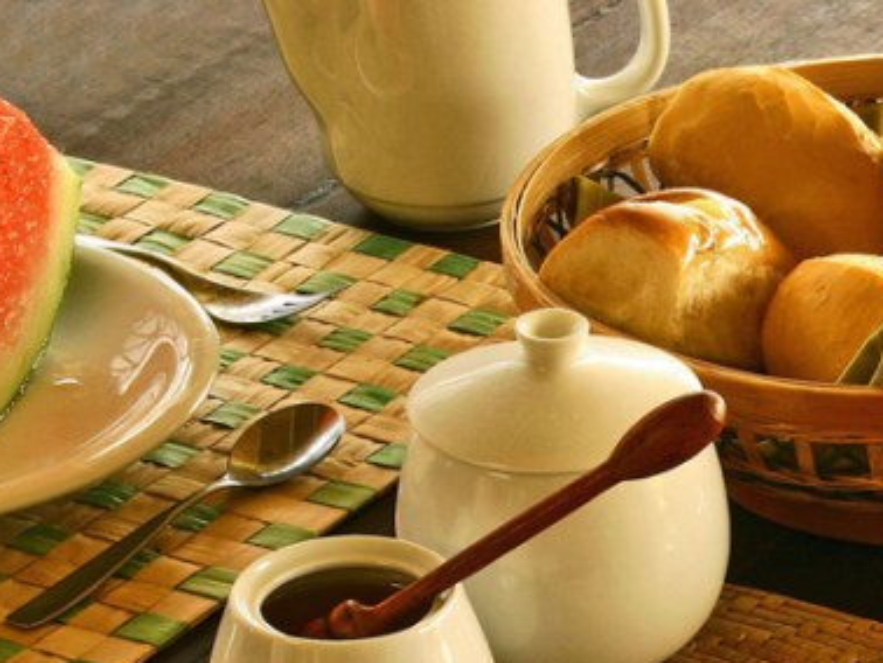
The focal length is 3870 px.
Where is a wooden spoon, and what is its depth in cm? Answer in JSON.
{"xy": [622, 463], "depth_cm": 101.6}
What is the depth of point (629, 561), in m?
1.061
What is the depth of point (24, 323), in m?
1.241
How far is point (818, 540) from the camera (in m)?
1.172
